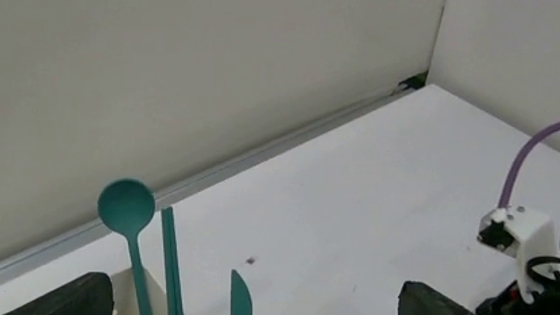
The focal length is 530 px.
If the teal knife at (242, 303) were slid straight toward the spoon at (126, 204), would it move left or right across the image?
Left.
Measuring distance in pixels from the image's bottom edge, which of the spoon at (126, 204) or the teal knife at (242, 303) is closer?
The teal knife.
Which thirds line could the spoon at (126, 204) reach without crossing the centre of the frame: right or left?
Left.
